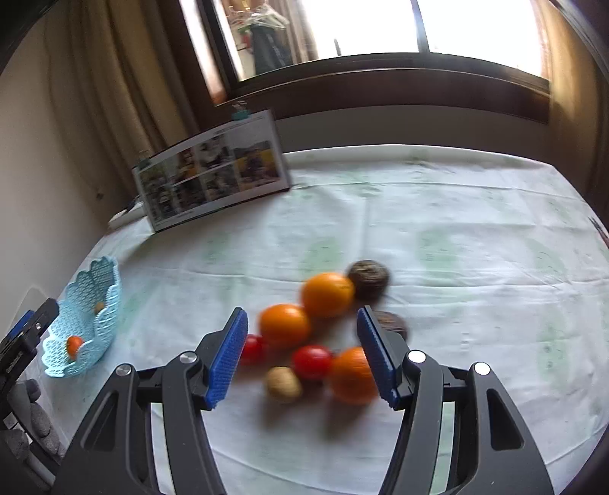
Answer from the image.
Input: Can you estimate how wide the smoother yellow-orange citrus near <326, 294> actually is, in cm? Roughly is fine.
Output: ~4 cm
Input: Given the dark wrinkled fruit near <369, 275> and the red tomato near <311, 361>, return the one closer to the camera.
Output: the red tomato
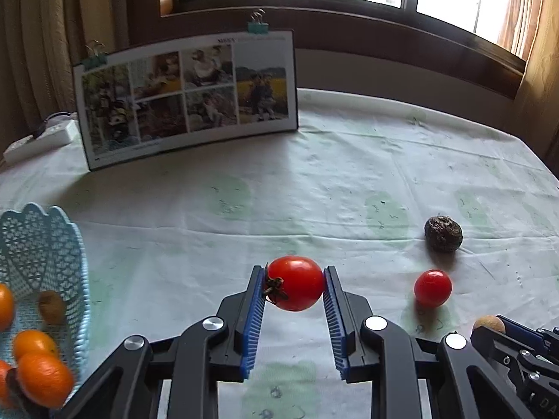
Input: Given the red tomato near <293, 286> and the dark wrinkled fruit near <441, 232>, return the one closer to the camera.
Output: the red tomato
